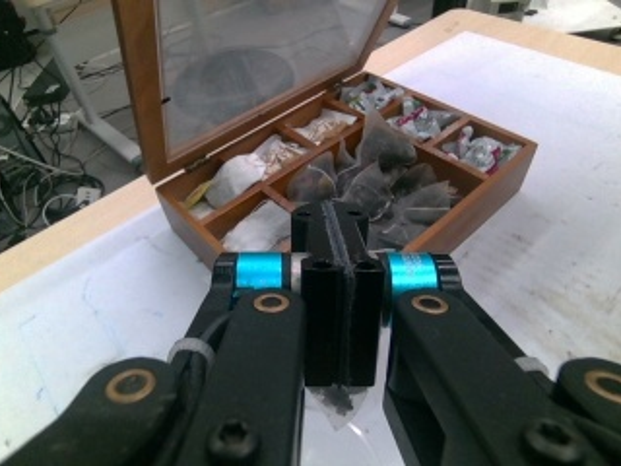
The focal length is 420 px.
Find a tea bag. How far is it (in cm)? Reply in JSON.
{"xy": [311, 189], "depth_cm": 33.6}
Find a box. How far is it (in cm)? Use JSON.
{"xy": [241, 65], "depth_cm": 30.8}
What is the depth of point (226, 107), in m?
0.339
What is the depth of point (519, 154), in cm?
33.9
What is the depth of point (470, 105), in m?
0.482
